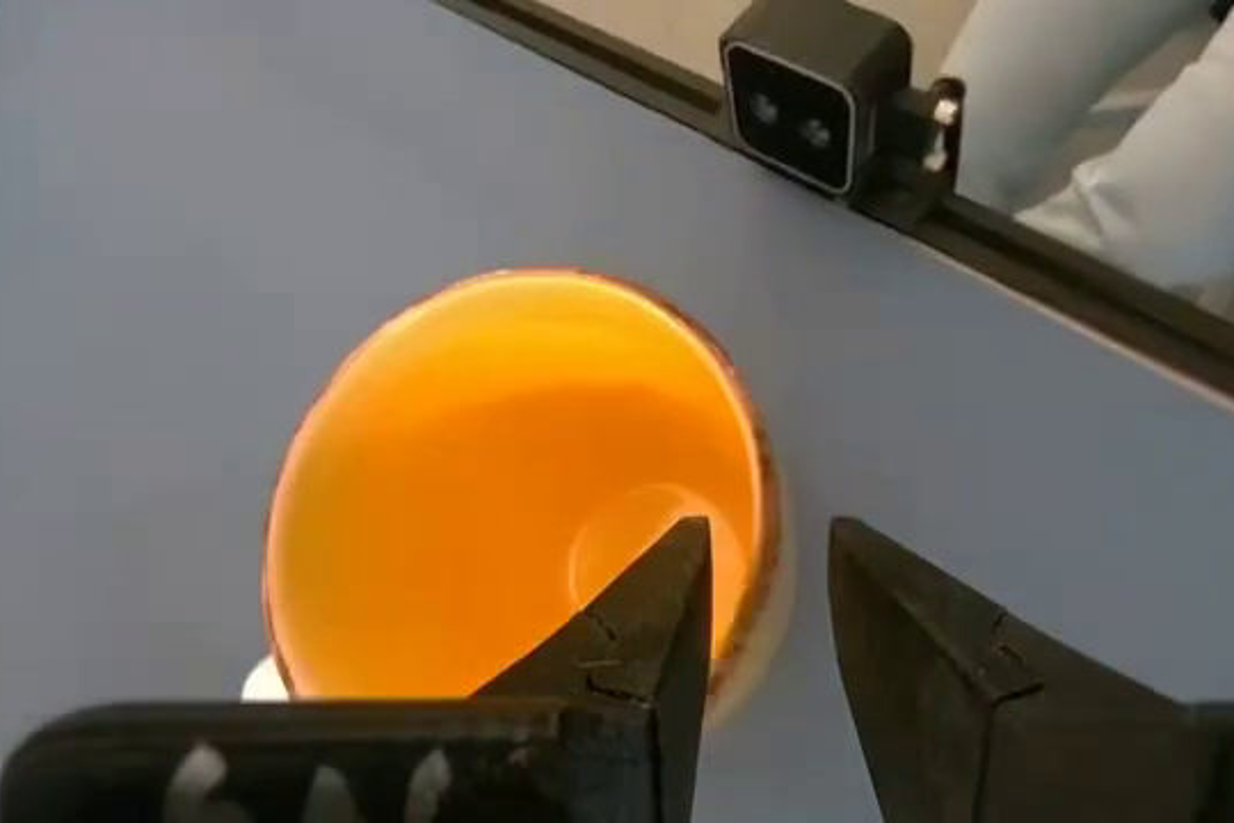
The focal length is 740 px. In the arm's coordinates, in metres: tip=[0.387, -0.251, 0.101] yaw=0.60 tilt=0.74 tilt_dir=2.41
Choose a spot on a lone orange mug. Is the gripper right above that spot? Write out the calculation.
Lone orange mug: pixel (515, 494)
Where the gripper would land: (772, 548)
Offset right in the image ≈ -0.067 m
Offset up in the image ≈ 0.025 m
Image right, in the arm's axes = (cos(yaw), sin(yaw)) = (cos(0.60), sin(0.60)) = (0.825, 0.565)
Image up, in the arm's axes = (-sin(yaw), cos(yaw)) = (-0.565, 0.825)
Move = offset right · image right + offset up · image up = -0.067 · (0.825, 0.565) + 0.025 · (-0.565, 0.825) = (-0.069, -0.017) m
Goal = tip + move = (0.387, -0.251) + (-0.069, -0.017) = (0.318, -0.268) m
Length of the move = √((-0.069)² + (-0.017)²) = 0.071 m
Lined up (within 0.02 m)? 0.071 ≥ 0.02, so no
